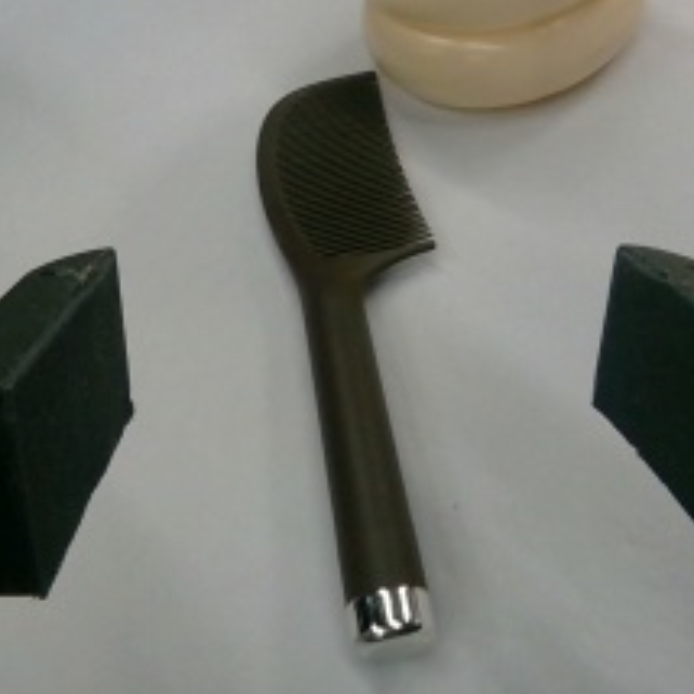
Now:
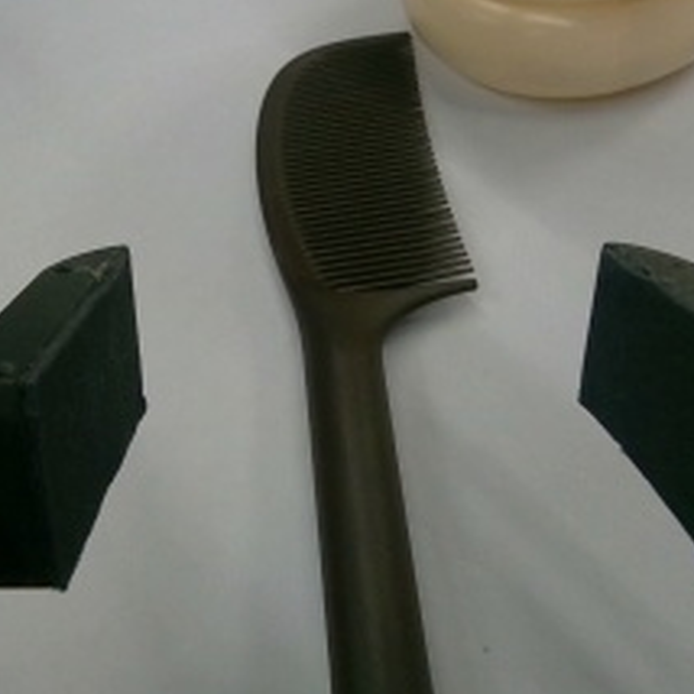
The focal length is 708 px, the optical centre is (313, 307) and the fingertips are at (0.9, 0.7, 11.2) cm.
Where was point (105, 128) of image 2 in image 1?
[131, 163]
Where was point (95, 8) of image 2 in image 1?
[119, 74]
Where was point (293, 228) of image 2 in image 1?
[290, 218]
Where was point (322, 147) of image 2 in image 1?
[309, 158]
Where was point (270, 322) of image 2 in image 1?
[275, 293]
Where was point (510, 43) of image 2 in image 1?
[452, 67]
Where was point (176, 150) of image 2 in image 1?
[191, 175]
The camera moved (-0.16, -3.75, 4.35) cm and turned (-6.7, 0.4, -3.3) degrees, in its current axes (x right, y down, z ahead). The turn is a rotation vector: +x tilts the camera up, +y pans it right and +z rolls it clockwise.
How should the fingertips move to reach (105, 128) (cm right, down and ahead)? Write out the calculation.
In image 1: (131, 163)
Lens distortion: small
With the camera's turn undone = (131, 163) rotated by (6.7, -0.4, 3.3) degrees = (131, 63)
Shift in y = 63 - 128 = -65 px
Pixels from centre = 63 - 307 = -244 px
Depth = (focal length × move down - pixels from centre × move ahead) / shift = (708 × (-3.75) - (-244) × 4.35) / (-65) = (-2655 - (-1061.4)) / (-65) = -1593.6 / (-65) = 24.5 cm
Right of the camera = (x - centre x) × depth / focal length = (105 - 313) × 24.5 / 708 = -7.2 cm
Down from the camera = (y - centre y) × depth / focal length = (128 - 307) × 24.5 / 708 = -6.2 cm
Offset = (right, down, depth) - fingertips = (-7.2, -6.2, 24.5) - (0.9, 0.7, 11.2) = (-8.1, -6.9, 13.3) cm
Is that point where the fingertips would close? no
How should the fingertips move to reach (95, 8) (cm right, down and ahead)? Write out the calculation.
In image 1: (119, 74)
Lens distortion: small
With the camera's turn undone = (119, 74) rotated by (6.7, -0.4, 3.3) degrees = (121, -34)
Shift in y = -34 - 8 = -42 px
Pixels from centre = -34 - 307 = -341 px
Depth = (focal length × move down - pixels from centre × move ahead) / shift = (708 × (-3.75) - (-341) × 4.35) / (-42) = (-2655 - (-1483.35)) / (-42) = -1171.65 / (-42) = 27.9 cm
Right of the camera = (x - centre x) × depth / focal length = (95 - 313) × 27.9 / 708 = -8.6 cm
Down from the camera = (y - centre y) × depth / focal length = (8 - 307) × 27.9 / 708 = -11.8 cm
Offset = (right, down, depth) - fingertips = (-8.6, -11.8, 27.9) - (0.9, 0.7, 11.2) = (-9.5, -12.5, 16.7) cm
Is that point where the fingertips would close? no
